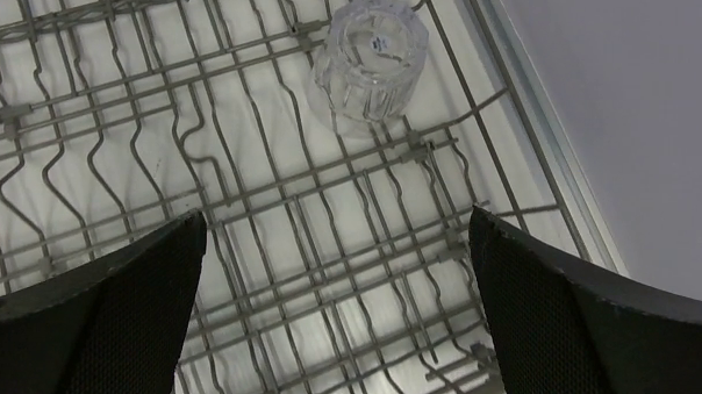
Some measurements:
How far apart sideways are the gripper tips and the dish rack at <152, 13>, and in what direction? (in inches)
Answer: Left: 5.9 inches.
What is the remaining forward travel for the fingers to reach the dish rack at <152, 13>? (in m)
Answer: 0.249 meters.
